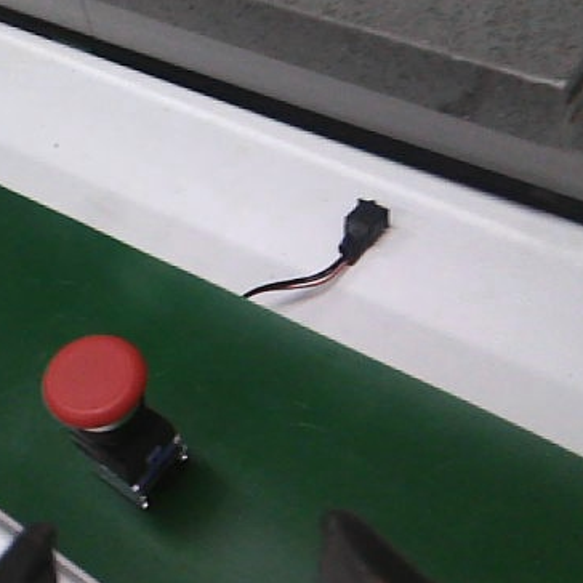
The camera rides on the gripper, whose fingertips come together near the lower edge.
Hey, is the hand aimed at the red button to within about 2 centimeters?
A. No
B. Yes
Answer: A. No
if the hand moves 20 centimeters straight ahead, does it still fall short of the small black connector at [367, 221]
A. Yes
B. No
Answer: A. Yes
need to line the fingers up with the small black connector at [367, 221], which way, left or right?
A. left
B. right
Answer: B. right
